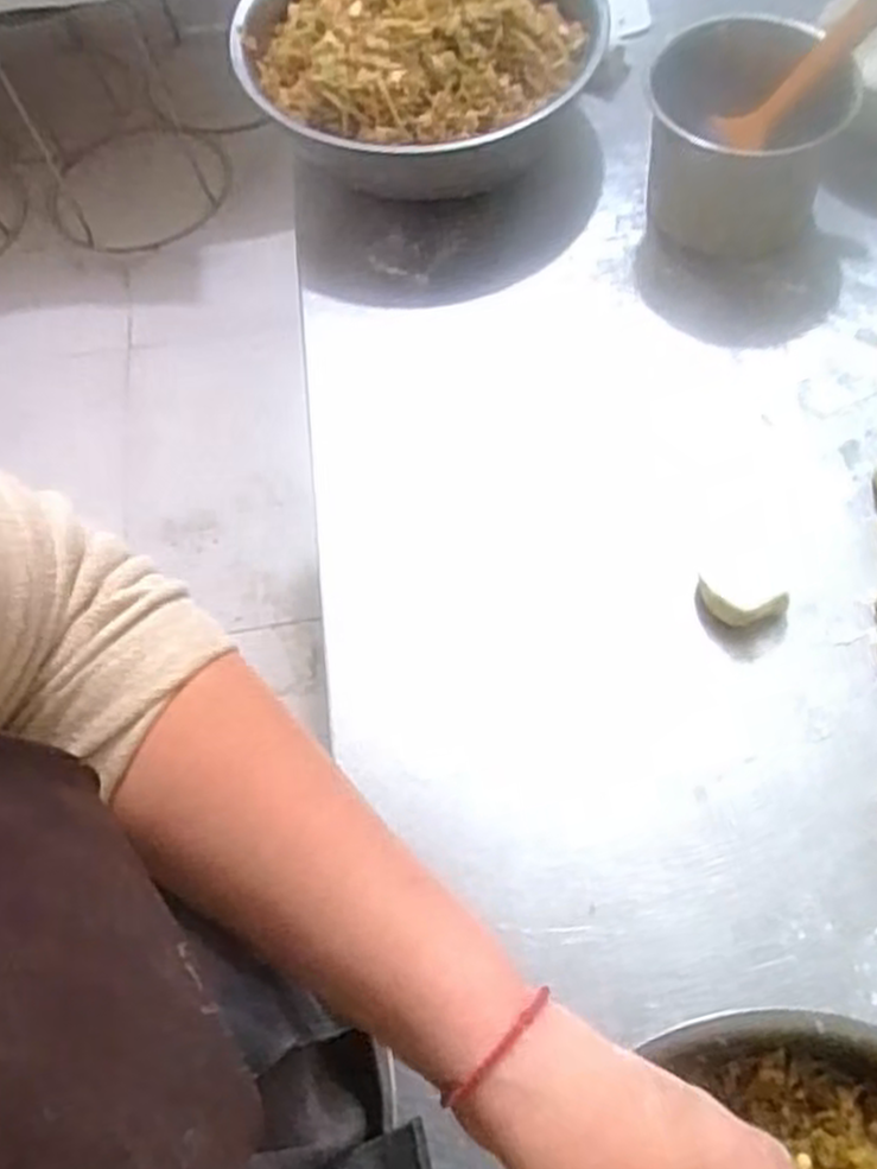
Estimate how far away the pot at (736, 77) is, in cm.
63.7
